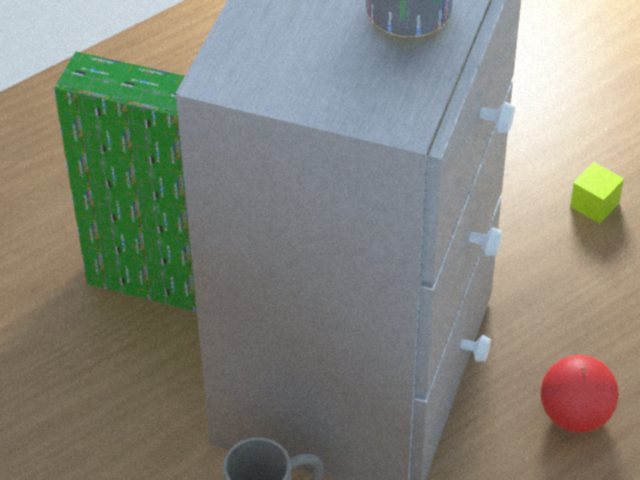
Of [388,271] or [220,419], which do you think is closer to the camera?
[388,271]

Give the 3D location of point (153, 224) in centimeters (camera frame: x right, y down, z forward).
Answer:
(-17.6, -1.6, 189.2)

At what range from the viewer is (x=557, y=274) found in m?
2.02

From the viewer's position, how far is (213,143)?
4.958 feet

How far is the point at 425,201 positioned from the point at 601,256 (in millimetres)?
594

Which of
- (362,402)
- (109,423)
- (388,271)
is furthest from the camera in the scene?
(109,423)

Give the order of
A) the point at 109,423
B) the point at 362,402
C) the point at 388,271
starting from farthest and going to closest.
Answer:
the point at 109,423
the point at 362,402
the point at 388,271

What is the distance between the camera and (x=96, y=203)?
1.90 metres

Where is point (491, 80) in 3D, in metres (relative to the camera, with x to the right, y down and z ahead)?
(0.154, -0.143, 1.602)

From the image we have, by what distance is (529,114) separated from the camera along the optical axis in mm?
2181

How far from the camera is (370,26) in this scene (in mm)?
1535

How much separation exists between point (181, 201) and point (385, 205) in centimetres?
40.3

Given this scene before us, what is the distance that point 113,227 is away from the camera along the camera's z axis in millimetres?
1918

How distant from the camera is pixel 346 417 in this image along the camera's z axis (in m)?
1.75

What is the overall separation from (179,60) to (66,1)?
111.5 cm

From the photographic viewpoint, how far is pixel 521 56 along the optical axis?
2248mm

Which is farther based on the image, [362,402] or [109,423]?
[109,423]

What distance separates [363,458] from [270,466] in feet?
0.31

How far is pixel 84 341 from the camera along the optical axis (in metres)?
1.96

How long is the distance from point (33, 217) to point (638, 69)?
2.523 ft

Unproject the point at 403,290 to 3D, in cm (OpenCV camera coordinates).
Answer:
(7.3, 4.4, 157.3)

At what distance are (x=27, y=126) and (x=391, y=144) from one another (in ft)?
2.77
